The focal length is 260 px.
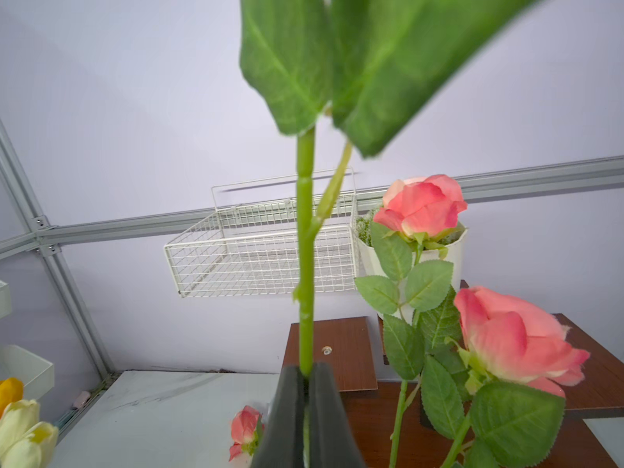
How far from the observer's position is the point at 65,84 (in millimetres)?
488

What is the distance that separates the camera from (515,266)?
460 mm

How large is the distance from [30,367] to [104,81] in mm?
539

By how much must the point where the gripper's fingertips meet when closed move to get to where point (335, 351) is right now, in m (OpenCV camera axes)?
(0.041, 0.136, 0.352)

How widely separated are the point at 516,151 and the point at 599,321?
32.1 cm

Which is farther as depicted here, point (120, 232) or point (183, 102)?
point (120, 232)

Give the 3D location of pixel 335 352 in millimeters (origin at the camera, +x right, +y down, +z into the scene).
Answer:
(38, 186, 447)

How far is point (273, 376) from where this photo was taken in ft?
2.07

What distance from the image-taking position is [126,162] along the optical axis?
0.52m

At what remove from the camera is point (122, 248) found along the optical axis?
23.58 inches

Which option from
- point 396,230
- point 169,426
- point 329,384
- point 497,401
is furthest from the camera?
point 169,426

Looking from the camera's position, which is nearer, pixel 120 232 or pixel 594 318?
pixel 594 318

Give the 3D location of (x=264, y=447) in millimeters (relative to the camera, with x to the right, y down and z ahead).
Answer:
(-11, 46, 61)

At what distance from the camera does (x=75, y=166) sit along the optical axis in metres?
0.55

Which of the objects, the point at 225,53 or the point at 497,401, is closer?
the point at 497,401

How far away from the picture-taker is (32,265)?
60.4 centimetres

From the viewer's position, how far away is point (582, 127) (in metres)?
0.38

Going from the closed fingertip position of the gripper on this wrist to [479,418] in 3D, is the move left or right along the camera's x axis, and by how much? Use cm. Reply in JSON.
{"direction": "right", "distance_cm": 11.5}

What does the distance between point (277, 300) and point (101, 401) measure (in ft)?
1.71

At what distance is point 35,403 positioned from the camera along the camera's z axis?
263 millimetres

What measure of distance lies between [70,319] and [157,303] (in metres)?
0.27

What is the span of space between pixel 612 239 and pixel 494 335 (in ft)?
1.39

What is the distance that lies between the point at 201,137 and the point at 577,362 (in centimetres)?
53.3

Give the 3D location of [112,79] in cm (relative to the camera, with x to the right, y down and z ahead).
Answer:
(-37.1, -26.7, 46.9)

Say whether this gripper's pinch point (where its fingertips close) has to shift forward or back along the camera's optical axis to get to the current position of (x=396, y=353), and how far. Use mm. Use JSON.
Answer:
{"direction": "forward", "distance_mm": 134}

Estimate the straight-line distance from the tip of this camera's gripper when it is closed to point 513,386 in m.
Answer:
0.15

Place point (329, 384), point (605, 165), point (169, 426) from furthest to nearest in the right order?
1. point (169, 426)
2. point (605, 165)
3. point (329, 384)
